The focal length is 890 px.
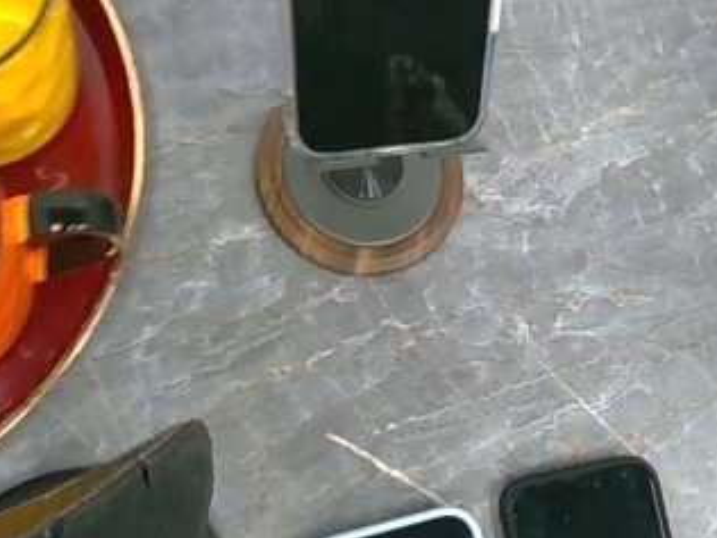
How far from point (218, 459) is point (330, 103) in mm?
153

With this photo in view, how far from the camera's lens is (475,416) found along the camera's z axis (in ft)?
1.286

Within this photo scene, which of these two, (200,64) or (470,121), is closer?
(470,121)

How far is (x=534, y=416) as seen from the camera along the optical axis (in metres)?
0.396

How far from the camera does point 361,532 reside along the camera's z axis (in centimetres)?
36.1

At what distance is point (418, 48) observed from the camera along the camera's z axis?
1.033 feet

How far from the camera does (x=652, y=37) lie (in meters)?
0.456

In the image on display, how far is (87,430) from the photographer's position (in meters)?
0.366

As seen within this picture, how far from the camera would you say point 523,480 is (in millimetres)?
380

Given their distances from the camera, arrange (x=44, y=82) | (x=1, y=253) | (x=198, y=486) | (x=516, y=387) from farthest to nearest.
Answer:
(x=516, y=387), (x=44, y=82), (x=1, y=253), (x=198, y=486)

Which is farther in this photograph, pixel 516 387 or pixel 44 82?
pixel 516 387

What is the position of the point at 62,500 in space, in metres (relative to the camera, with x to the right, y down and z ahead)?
(-0.036, 0.028, 0.111)

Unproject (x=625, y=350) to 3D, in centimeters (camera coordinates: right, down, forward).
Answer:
(12.7, 3.9, 41.1)

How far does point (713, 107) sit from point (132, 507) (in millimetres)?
413

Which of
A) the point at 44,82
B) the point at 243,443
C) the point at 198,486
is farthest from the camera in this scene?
the point at 243,443

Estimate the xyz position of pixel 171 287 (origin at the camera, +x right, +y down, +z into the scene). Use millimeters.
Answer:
(-77, 8, 385)

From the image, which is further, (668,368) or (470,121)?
(668,368)

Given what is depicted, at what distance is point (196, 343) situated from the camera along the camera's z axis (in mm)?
381

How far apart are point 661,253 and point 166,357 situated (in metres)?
0.237

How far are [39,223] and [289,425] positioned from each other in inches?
5.18

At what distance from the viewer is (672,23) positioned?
1.512ft

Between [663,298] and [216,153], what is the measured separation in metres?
0.220

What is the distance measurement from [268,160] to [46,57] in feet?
0.332
